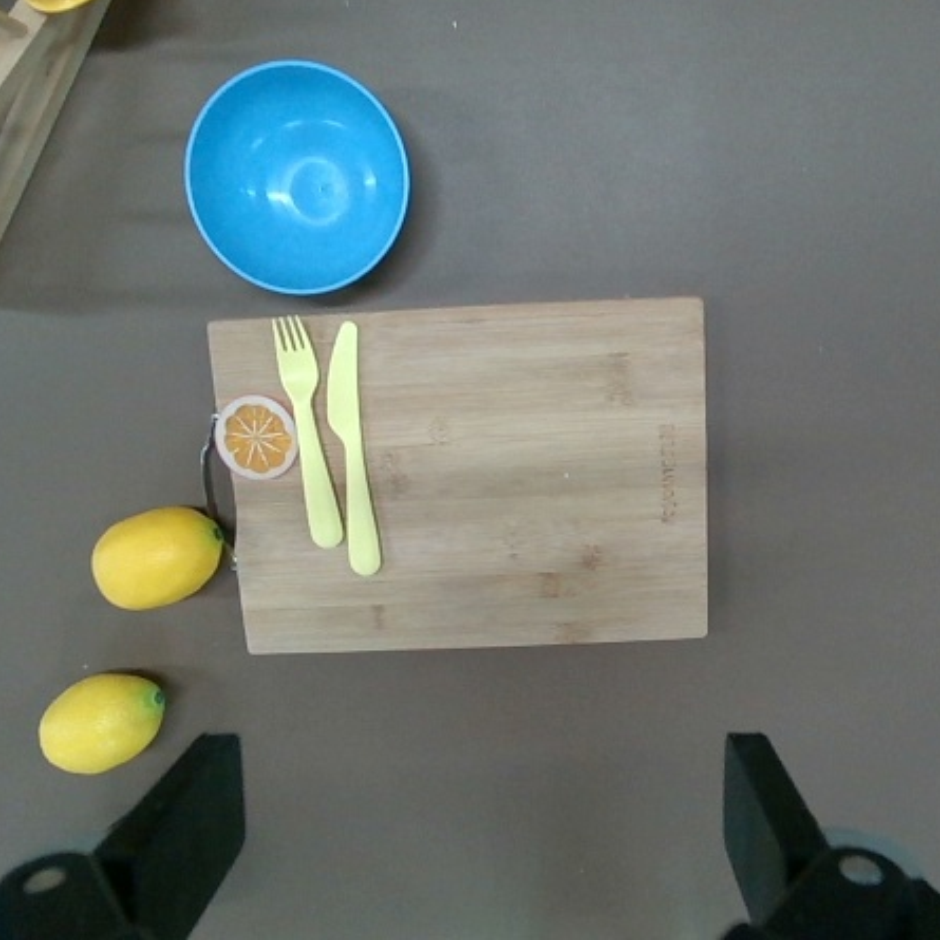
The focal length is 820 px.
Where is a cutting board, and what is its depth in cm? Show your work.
Position in the image: (537, 431)
Edges: (233, 485), (704, 468)
Span in pixels = sqrt((704 - 233)^2 + (485 - 468)^2) = 471 px
True span: about 32.3 cm
Distance from the camera = focal length * true span / span in pixels = 820 * 32.3 / 471 = 56.2 cm
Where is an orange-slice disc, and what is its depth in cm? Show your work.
Position in the image: (256, 431)
Edges: (214, 437), (296, 437)
Span in pixels = 296 - 214 = 82 px
True span: about 5.7 cm
Distance from the camera = focal length * true span / span in pixels = 820 * 5.7 / 82 = 57.0 cm
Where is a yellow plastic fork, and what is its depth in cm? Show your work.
Position in the image: (298, 364)
Edges: (290, 318), (328, 545)
Span in pixels = sqrt((328 - 290)^2 + (545 - 318)^2) = 230 px
True span: about 15.6 cm
Distance from the camera = focal length * true span / span in pixels = 820 * 15.6 / 230 = 55.6 cm
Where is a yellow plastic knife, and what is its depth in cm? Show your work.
Position in the image: (345, 391)
Edges: (338, 331), (363, 575)
Span in pixels = sqrt((363 - 338)^2 + (575 - 331)^2) = 245 px
True span: about 16.8 cm
Distance from the camera = focal length * true span / span in pixels = 820 * 16.8 / 245 = 56.2 cm
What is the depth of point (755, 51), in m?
0.520
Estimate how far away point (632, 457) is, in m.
0.556
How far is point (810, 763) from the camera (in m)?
0.610
